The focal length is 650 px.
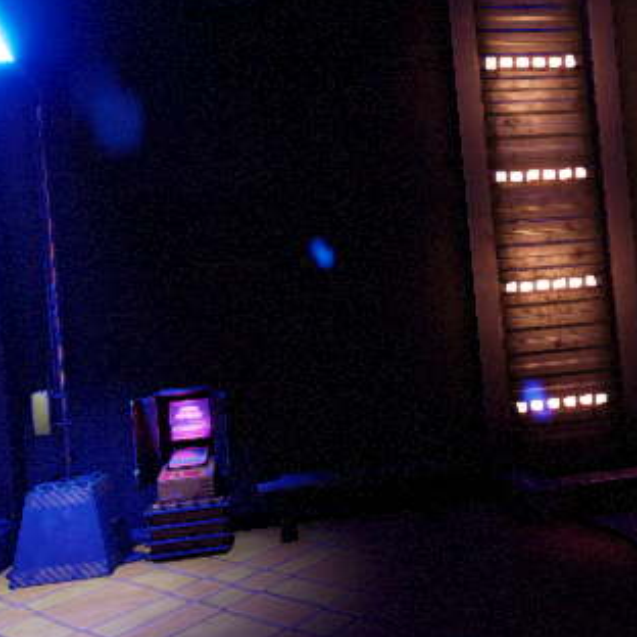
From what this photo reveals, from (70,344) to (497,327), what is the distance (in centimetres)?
587

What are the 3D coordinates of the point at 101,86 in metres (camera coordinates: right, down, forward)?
(-2.90, -3.19, 9.55)

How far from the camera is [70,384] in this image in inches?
372

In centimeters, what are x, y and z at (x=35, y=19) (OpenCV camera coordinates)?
(-375, -408, 957)

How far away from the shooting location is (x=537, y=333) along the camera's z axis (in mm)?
9268

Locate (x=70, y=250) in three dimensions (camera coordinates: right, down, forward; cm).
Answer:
(-327, -93, 949)

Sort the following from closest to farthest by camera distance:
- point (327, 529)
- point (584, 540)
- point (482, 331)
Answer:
1. point (584, 540)
2. point (327, 529)
3. point (482, 331)

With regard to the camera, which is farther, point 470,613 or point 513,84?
point 513,84

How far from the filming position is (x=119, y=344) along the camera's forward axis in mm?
9456

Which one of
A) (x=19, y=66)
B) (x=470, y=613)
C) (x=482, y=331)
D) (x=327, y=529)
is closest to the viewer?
(x=470, y=613)

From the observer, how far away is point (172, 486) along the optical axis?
8123mm

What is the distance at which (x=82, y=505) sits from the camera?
799 centimetres

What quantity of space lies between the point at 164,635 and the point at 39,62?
760 cm

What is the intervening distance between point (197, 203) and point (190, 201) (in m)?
0.09

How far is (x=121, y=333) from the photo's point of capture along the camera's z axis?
31.0 feet

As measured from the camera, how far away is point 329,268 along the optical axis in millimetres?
9488

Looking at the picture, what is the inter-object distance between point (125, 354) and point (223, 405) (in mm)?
2111

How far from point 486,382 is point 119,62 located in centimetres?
680

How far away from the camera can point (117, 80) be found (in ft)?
31.4

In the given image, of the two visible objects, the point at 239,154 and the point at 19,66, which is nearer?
the point at 19,66

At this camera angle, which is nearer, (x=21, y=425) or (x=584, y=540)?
(x=584, y=540)

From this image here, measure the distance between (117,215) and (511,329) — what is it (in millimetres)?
5768

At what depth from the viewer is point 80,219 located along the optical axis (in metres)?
9.50
